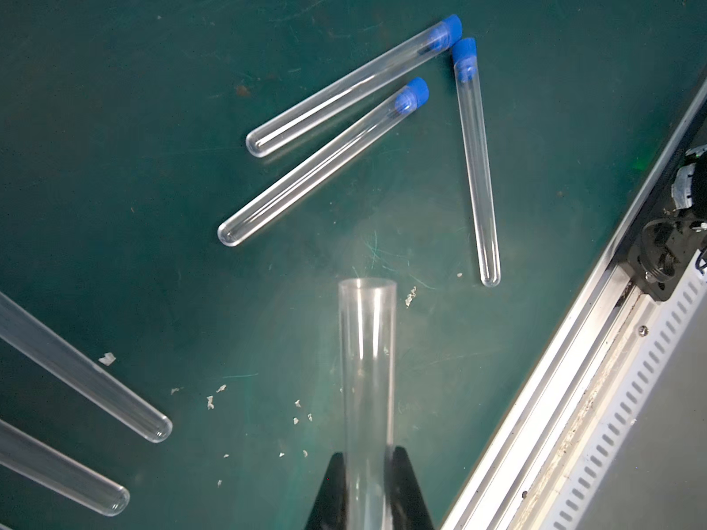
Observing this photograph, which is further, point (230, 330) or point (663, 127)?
point (663, 127)

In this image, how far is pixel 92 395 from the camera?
0.17 metres

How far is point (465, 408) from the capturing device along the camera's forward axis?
229 millimetres

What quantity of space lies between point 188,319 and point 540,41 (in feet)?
1.02

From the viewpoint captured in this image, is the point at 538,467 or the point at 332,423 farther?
the point at 538,467

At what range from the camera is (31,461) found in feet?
0.55

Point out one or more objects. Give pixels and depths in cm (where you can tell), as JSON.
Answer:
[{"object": "clear test tube", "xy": [368, 367]}, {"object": "metal rail", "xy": [567, 389], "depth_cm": 24.9}]

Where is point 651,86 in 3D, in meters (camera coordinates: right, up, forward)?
(0.263, 0.147, 0.256)

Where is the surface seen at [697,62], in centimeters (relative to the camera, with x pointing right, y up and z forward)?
(31.8, 17.5, 26.7)

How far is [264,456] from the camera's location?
0.20m

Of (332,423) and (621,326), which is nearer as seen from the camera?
(332,423)

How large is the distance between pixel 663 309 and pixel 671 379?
0.07 metres

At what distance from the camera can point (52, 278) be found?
167 mm

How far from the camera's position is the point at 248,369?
0.19 m

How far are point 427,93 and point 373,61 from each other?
41mm

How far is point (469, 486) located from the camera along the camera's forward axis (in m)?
0.23

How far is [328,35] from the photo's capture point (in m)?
0.19

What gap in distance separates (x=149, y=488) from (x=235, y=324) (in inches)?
4.15
